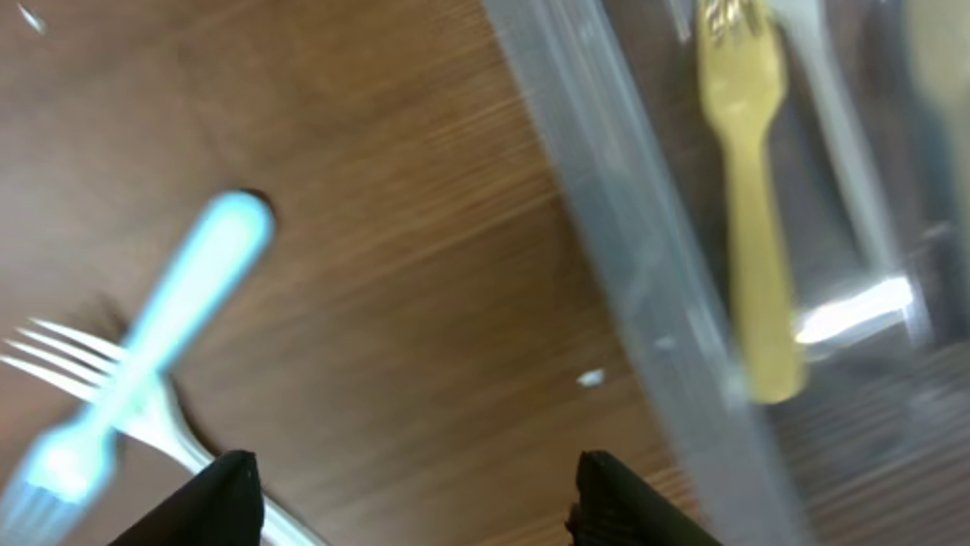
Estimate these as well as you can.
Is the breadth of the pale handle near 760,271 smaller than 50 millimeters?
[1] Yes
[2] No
[1]
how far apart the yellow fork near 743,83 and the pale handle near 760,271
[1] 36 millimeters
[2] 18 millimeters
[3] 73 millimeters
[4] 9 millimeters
[3]
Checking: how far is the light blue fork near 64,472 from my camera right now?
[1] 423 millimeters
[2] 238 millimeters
[2]
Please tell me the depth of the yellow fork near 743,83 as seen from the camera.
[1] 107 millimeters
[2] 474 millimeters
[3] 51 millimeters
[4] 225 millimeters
[4]
